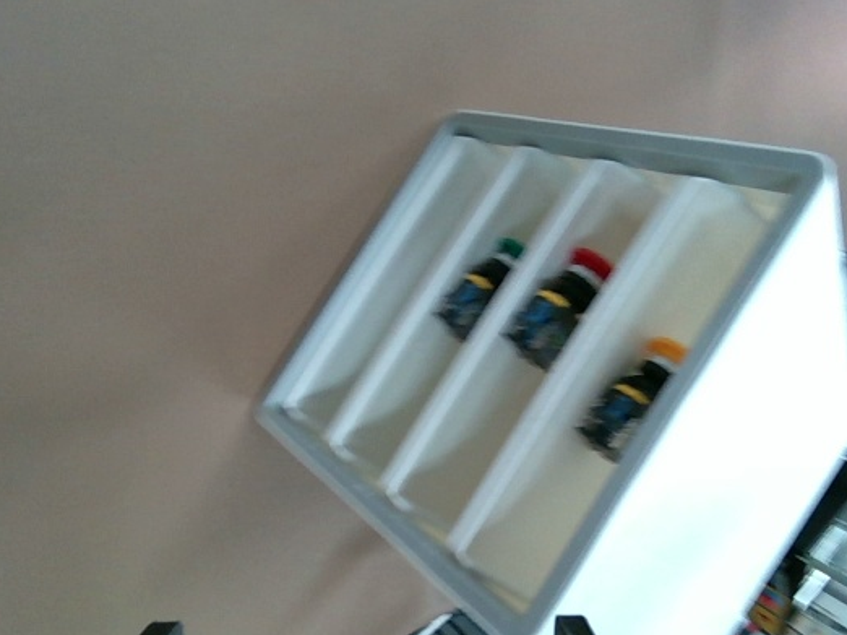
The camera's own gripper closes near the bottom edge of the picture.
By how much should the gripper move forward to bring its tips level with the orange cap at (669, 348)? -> 22.1 cm forward.
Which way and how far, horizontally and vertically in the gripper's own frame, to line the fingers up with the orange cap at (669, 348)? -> You'd move 16.5 cm right and 7.1 cm up.
